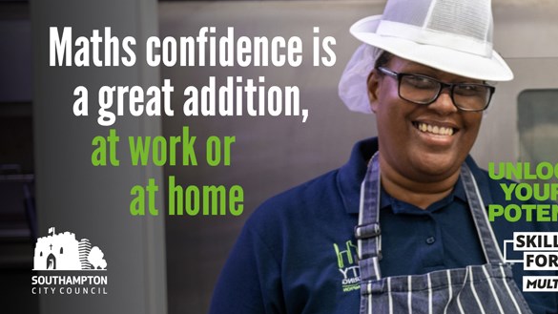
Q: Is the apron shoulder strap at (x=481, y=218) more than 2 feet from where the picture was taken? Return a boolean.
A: True
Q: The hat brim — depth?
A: The camera is 4 feet from the hat brim.
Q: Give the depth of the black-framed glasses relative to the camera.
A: The black-framed glasses sit about 4 feet away.
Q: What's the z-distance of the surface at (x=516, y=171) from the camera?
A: About 5 feet.
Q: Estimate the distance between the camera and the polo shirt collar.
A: Close to 5 feet.
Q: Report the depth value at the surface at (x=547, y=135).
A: 5 feet from the camera.
